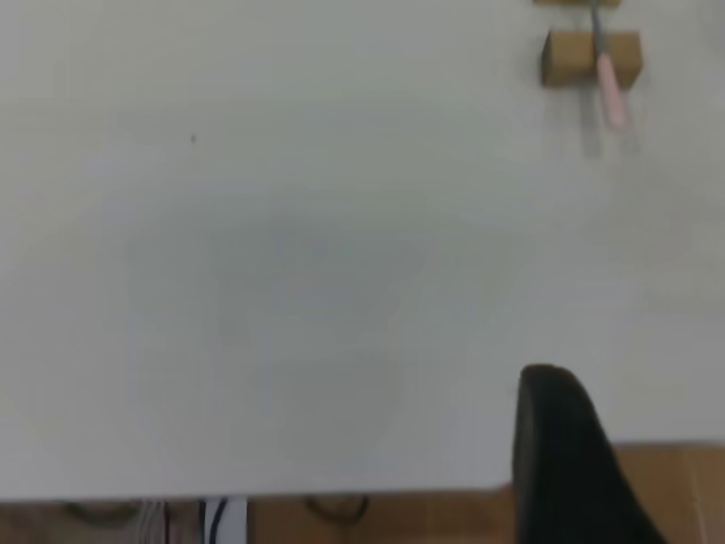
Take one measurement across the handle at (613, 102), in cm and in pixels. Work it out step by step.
Actual span ≈ 5.1 cm
Endpoints: (601, 54), (620, 129)
Apparent span = √((620 - 601)² + (129 - 54)²) = 77 px
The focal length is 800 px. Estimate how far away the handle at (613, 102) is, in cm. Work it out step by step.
Distance = focal length × actual span / apparent span = 800 × 5.1 / 77 = 53.0 cm
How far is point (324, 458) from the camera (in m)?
0.46
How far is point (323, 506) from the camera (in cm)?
137.0
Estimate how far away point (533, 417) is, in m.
0.11
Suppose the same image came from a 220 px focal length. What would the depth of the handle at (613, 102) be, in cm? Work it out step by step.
Distance = focal length × actual span / apparent span = 220 × 5.1 / 77 = 14.6 cm
